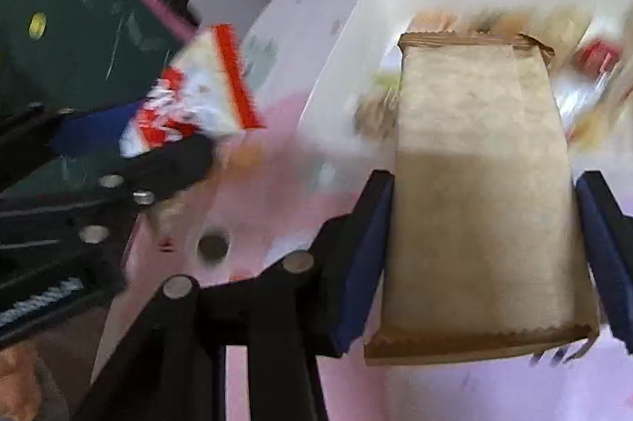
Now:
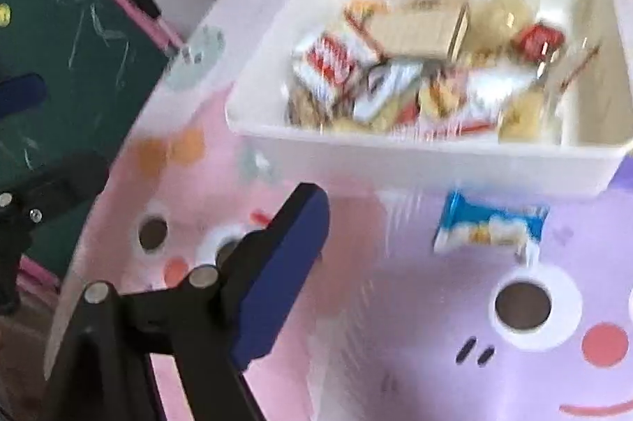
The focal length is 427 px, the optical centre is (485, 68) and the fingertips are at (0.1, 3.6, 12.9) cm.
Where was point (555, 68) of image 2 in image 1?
[615, 82]
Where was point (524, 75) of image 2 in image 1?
[587, 88]
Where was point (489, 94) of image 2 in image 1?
[557, 106]
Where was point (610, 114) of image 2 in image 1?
out of view
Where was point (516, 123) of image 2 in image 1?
[582, 134]
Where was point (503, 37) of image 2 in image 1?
[563, 52]
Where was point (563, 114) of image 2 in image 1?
[624, 125]
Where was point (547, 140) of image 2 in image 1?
[609, 149]
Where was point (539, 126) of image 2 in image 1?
[602, 136]
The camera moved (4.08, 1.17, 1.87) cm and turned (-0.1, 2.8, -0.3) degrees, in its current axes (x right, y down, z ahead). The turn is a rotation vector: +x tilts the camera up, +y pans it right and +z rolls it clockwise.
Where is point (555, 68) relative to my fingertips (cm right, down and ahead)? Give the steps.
Same point in image 1: (615, 82)
Lens distortion: too large to triangulate
Depth by eye: about 37.2 cm
Right of the camera = (x - centre x) * depth / focal length = (555 - 485) * 37.2 / 427 = 6.1 cm
Down from the camera = (y - centre y) * depth / focal length = (68 - 68) * 37.2 / 427 = 0.0 cm
Offset = (right, down, depth) - fingertips = (6.1, 0.0, 37.2) - (0.1, 3.6, 12.9) = (6.0, -3.6, 24.3) cm
Between the fingers? no
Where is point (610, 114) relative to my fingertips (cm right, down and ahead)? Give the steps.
Same point in image 1: out of view, so can't triangulate
Depth by eye: about 33.0 cm
Right of the camera: about 10.0 cm
Down from the camera: about 3.7 cm
Offset = (right, down, depth) - fingertips = (10.0, 3.7, 33.0) - (0.1, 3.6, 12.9) = (9.9, 0.1, 20.1) cm
Between the fingers? no
